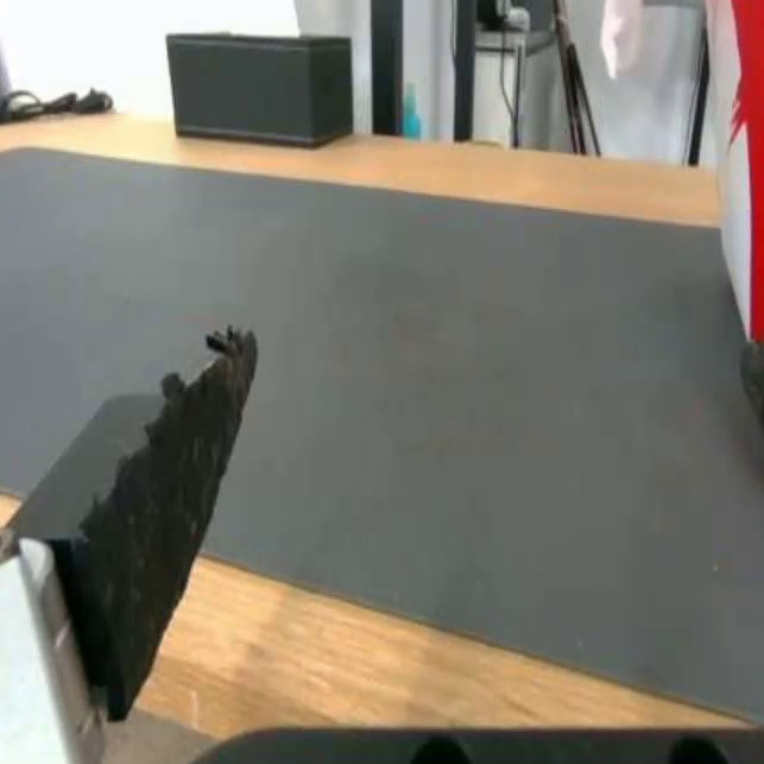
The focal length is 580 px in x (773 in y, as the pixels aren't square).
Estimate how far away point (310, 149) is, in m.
0.729
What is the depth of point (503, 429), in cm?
28.9
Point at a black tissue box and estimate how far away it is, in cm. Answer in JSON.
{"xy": [246, 88], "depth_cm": 72.1}
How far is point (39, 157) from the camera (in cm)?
66.5
